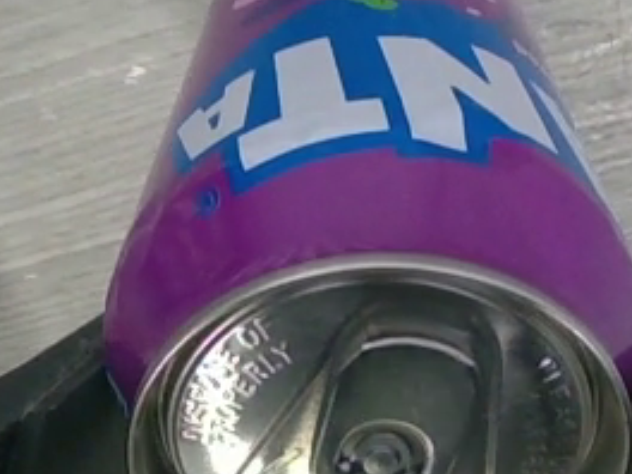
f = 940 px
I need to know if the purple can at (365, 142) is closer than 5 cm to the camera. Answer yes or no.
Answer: No
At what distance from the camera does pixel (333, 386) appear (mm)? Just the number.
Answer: 95
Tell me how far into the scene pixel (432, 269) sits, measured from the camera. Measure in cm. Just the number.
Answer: 8.8
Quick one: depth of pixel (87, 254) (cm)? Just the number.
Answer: 26.3
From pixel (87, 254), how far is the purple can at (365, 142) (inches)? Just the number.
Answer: 7.1
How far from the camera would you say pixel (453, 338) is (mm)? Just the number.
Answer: 94
